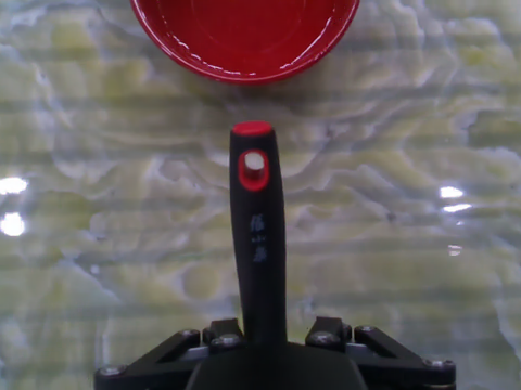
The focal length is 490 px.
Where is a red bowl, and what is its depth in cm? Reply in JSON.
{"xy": [242, 41], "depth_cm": 37.8}
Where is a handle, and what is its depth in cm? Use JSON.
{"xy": [256, 199], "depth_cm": 22.1}
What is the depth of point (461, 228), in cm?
38.4
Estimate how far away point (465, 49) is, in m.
0.39
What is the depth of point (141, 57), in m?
0.38
